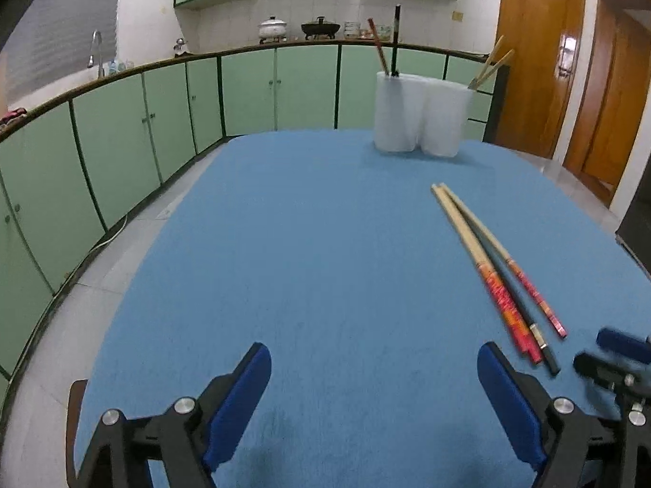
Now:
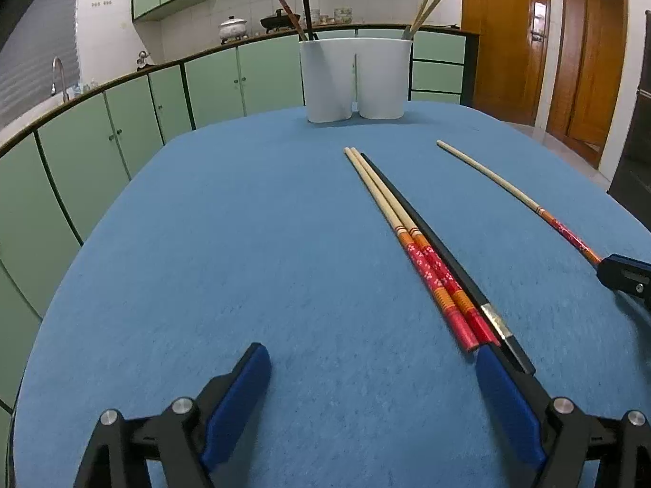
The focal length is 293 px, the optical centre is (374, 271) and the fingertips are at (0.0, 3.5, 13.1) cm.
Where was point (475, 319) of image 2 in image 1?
[526, 333]
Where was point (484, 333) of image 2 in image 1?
[530, 343]
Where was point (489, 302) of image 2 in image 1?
[540, 322]
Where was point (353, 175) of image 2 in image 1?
[436, 211]
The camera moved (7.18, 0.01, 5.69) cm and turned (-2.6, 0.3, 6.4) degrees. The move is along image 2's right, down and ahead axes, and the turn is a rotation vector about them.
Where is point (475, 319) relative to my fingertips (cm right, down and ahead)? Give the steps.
Match in image 1: (526, 333)
Lens distortion: too large to triangulate
Depth by eye ≈ 12.4 cm
Right of the camera ≈ 4.5 cm
Down from the camera ≈ 2.2 cm
Offset = (right, down, depth) - fingertips = (4.5, 2.2, 12.4) - (0.0, 3.5, 13.1) = (4.5, -1.3, -0.7) cm
Is that point where the fingertips would close? maybe
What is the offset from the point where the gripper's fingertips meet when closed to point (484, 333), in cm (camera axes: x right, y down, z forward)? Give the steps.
Match in image 1: (530, 343)
Lens distortion: too large to triangulate
Depth by eye ≈ 11.8 cm
Right of the camera ≈ 4.7 cm
Down from the camera ≈ 2.7 cm
Offset = (right, down, depth) - fingertips = (4.7, 2.7, 11.8) - (0.0, 3.5, 13.1) = (4.7, -0.8, -1.3) cm
Is that point where the fingertips would close? maybe
